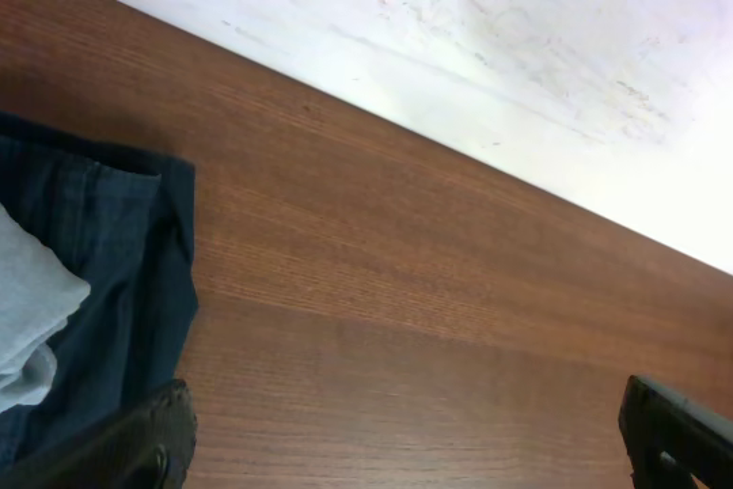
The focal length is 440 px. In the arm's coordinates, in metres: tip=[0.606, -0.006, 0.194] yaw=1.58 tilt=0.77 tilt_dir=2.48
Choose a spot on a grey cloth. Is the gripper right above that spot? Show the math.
Grey cloth: at (31, 292)
Where the gripper would land: (238, 332)
Error right in the image ≈ -0.087 m
Error up in the image ≈ 0.023 m
Image right, in the arm's axes = (cos(yaw), sin(yaw)) = (cos(1.58), sin(1.58)) = (-0.009, 1.000)
Image up, in the arm's axes = (-sin(yaw), cos(yaw)) = (-1.000, -0.009)
Move = error right · image right + error up · image up = -0.087 · (-0.009, 1.000) + 0.023 · (-1.000, -0.009) = (-0.022, -0.087) m
Goal = tip + move = (0.606, -0.006) + (-0.022, -0.087) = (0.584, -0.093) m
Distance to move = √((-0.022)² + (-0.087)²) = 0.090 m
Lined up (within 0.02 m)? 0.090 ≥ 0.02, so no
